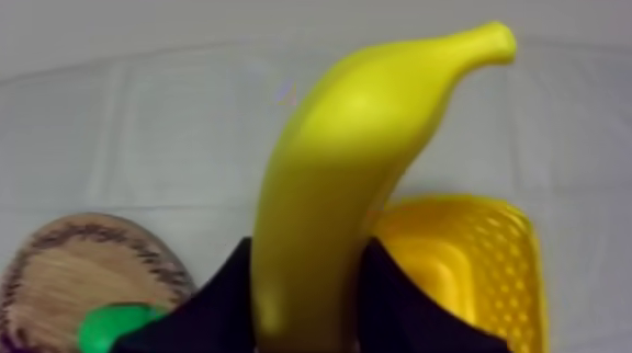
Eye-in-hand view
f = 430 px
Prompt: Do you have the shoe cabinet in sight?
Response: No

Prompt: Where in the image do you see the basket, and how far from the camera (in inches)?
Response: (493, 284), 14.3 inches

